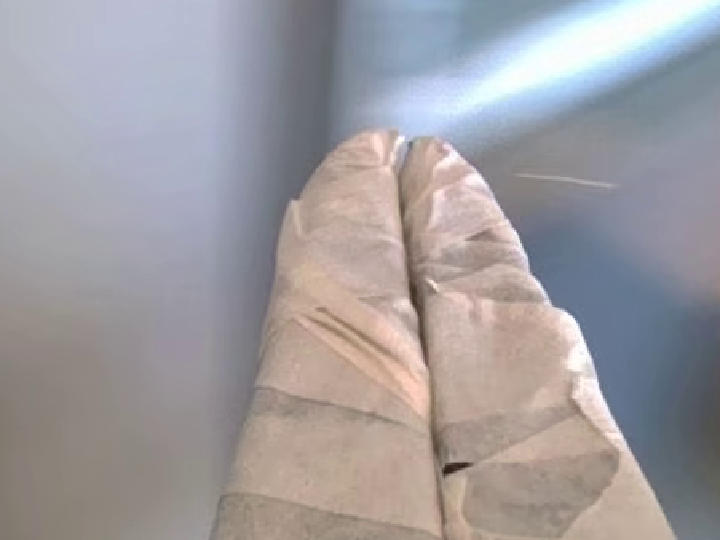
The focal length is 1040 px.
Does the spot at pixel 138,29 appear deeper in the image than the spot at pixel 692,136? no
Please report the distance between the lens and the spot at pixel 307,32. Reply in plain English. The camera depth at the spot at pixel 307,32 is 55.2 centimeters.
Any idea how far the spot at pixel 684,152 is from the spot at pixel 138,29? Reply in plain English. A string stretched from the spot at pixel 684,152 to the spot at pixel 138,29 would measure 48.6 centimeters.
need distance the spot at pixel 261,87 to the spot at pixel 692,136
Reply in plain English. The real-world distance between the spot at pixel 261,87 and the spot at pixel 692,136 is approximately 39.5 centimeters.
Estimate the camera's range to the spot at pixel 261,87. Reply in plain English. The image puts the spot at pixel 261,87 at a depth of 55.2 centimeters.
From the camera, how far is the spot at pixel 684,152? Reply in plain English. In camera coordinates, the spot at pixel 684,152 has a depth of 80.9 centimeters.
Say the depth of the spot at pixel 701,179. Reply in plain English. Seen from the camera, the spot at pixel 701,179 lies at a depth of 87.6 centimeters.
